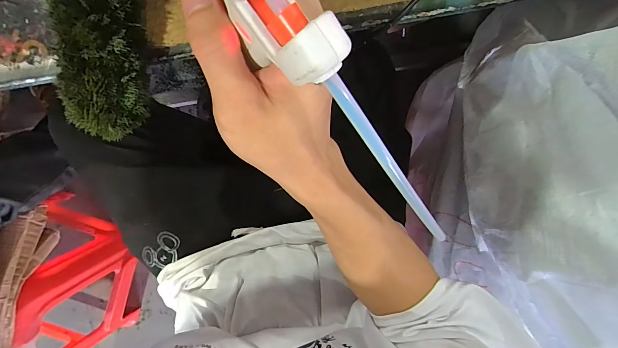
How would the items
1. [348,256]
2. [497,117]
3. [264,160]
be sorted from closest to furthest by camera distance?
[264,160]
[348,256]
[497,117]

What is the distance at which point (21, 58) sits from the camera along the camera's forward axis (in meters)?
0.338

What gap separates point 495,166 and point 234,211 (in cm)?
36.5

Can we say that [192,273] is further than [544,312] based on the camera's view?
Yes

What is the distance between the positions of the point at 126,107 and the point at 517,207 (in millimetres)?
441

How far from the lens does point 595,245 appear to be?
316mm

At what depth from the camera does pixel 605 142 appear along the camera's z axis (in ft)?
0.979

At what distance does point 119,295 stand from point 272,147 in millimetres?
1057

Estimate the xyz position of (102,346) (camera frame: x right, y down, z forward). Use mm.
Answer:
(-737, 614, 1155)

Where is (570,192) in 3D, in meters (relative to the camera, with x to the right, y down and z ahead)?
(0.274, 0.020, 0.340)

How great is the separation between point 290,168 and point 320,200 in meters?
0.037

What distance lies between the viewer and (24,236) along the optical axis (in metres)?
0.657

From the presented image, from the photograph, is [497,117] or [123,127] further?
[497,117]

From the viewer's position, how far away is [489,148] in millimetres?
440

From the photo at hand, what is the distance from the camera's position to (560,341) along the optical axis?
362mm

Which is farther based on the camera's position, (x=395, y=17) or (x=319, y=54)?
(x=395, y=17)

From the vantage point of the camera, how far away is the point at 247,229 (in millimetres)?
477

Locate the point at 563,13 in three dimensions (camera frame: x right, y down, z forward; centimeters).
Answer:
(35.5, -22.5, 45.2)

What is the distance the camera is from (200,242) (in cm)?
47.0

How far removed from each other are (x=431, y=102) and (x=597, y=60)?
0.501 meters

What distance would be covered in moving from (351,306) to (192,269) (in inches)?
9.15

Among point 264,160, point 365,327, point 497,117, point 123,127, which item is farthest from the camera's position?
point 497,117

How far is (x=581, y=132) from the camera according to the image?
32.1 cm
